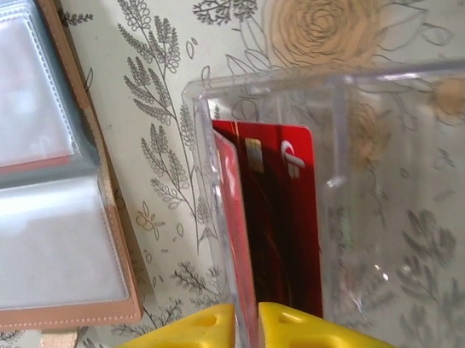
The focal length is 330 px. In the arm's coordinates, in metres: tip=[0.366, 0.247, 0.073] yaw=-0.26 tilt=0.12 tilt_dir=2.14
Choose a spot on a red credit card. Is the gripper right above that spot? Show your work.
Red credit card: pixel (276, 153)
Where the gripper would land: (256, 223)
Error right in the picture ≈ 0.007 m
Error up in the picture ≈ 0.042 m
Picture right, in the arm's axes = (cos(yaw), sin(yaw)) = (cos(-0.26), sin(-0.26)) = (0.966, -0.257)
Picture up, in the arm's axes = (-sin(yaw), cos(yaw)) = (0.257, 0.966)
Move = error right * picture right + error up * picture up = 0.007 * (0.966, -0.257) + 0.042 * (0.257, 0.966) = (0.018, 0.039) m
New position = tip + move = (0.366, 0.247) + (0.018, 0.039) = (0.384, 0.286) m
Distance to move = sqrt(0.018^2 + 0.039^2) = 0.043 m
Lined up (within 0.02 m)? 0.043 >= 0.02, so no
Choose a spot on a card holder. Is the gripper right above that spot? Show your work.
Card holder: pixel (49, 264)
Where the gripper would land: (256, 223)
Error right in the picture ≈ -0.096 m
Error up in the picture ≈ -0.018 m
Picture right, in the arm's axes = (cos(yaw), sin(yaw)) = (cos(-0.26), sin(-0.26)) = (0.966, -0.257)
Picture up, in the arm's axes = (-sin(yaw), cos(yaw)) = (0.257, 0.966)
Move = error right * picture right + error up * picture up = -0.096 * (0.966, -0.257) + (-0.018) * (0.257, 0.966) = (-0.097, 0.007) m
New position = tip + move = (0.366, 0.247) + (-0.097, 0.007) = (0.269, 0.254) m
Distance to move = sqrt((-0.097)^2 + 0.007^2) = 0.097 m
Lined up (within 0.02 m)? 0.097 >= 0.02, so no
